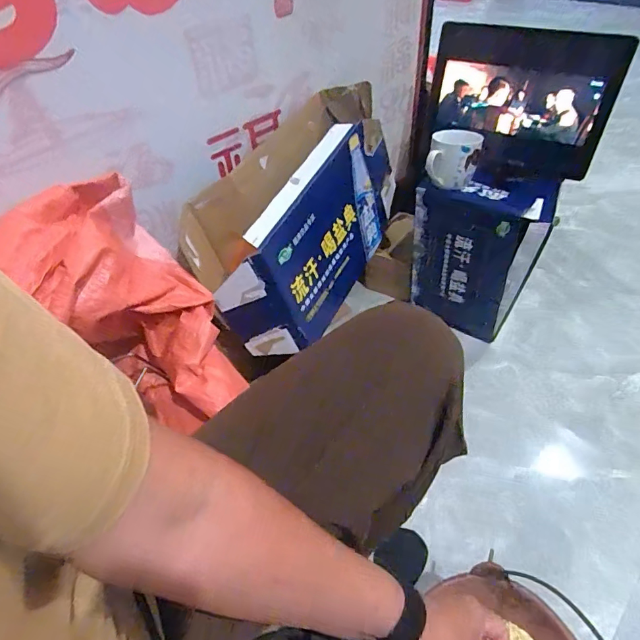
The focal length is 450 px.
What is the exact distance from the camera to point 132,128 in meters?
0.589

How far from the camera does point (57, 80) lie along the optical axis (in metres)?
0.514

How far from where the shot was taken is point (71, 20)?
0.488 metres

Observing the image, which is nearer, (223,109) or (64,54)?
(64,54)

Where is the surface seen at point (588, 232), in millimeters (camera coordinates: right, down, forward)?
(760, -248, 1260)

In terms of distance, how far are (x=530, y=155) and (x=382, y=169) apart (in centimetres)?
27.9

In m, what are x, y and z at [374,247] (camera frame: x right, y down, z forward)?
(0.111, -0.146, 0.902)

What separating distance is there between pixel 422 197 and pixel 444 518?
56.6cm

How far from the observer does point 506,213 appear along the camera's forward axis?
76.9 cm

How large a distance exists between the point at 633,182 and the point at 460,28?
1.001 metres

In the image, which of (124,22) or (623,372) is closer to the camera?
(124,22)

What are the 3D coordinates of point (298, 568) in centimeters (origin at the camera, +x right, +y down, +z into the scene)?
(-1.4, 15.8, 28.3)

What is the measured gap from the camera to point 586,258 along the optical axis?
1.181 meters

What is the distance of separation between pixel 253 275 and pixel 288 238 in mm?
84

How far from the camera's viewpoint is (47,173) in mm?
551

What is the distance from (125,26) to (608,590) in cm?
99.3

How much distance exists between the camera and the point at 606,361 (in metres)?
0.930

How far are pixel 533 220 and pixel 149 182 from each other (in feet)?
2.011

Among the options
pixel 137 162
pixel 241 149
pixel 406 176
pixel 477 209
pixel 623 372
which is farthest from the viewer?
pixel 406 176

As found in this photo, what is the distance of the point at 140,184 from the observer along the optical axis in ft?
2.051

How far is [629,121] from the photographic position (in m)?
1.743

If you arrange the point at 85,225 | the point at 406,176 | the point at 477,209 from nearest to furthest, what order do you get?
1. the point at 85,225
2. the point at 477,209
3. the point at 406,176

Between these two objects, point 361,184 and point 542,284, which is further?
point 542,284
